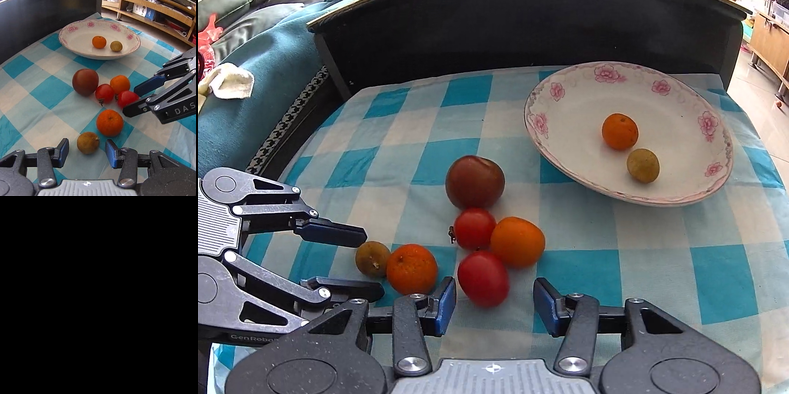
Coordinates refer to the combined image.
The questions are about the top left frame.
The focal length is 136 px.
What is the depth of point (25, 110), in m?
0.194
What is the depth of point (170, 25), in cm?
89.0
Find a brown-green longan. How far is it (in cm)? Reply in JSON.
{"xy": [116, 46], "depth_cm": 25.5}
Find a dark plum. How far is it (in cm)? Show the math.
Pixel: (85, 82)
Endpoints: (85, 68), (85, 96)
Size in the image = 96 - 68 = 28 px
Physical size: about 4.2 cm
Distance from the camera = focal length * physical size / size in the image = 136 * 4.2 / 28 = 20.4 cm
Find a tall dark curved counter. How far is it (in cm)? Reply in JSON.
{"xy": [13, 24], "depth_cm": 22.4}
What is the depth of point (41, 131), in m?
0.177
